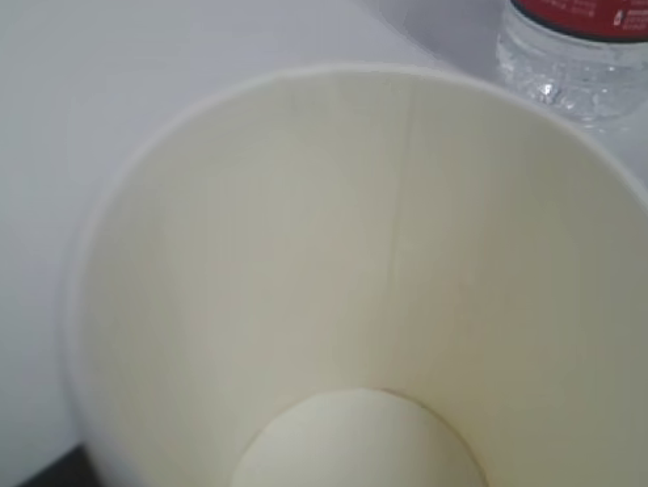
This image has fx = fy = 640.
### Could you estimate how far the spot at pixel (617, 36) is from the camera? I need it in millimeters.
209 millimeters

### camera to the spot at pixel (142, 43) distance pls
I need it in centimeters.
27.1 centimeters

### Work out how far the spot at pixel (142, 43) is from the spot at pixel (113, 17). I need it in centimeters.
2.8 centimeters

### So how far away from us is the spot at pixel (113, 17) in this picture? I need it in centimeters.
28.7 centimeters

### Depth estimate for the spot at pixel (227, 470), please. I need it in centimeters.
13.5 centimeters

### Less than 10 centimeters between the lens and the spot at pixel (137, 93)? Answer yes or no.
no

